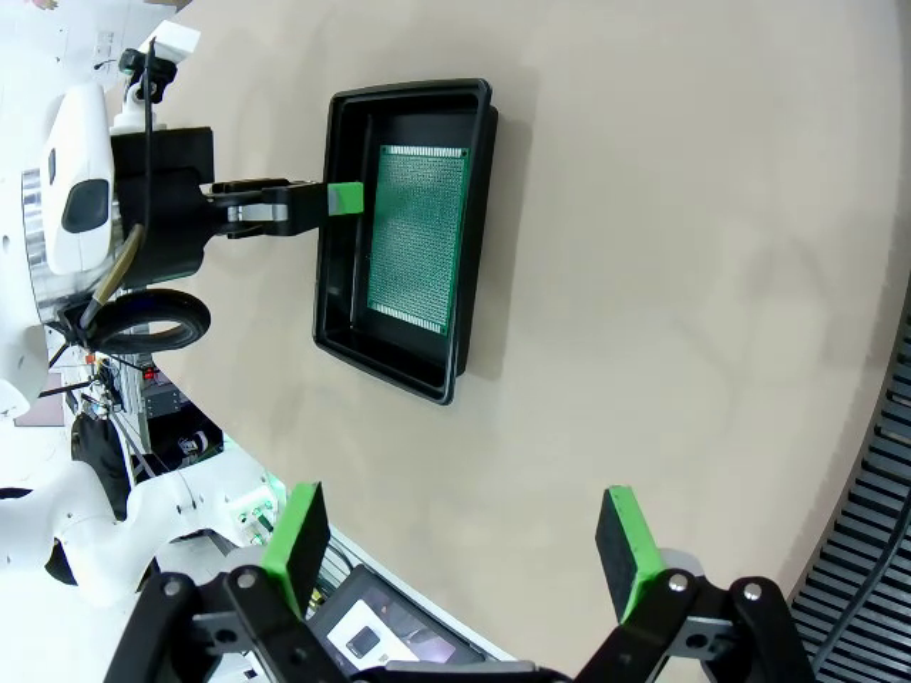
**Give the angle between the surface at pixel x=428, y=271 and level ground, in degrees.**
1

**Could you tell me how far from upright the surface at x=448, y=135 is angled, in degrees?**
90

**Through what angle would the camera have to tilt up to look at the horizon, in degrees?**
48

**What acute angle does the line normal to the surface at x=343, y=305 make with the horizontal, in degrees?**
13

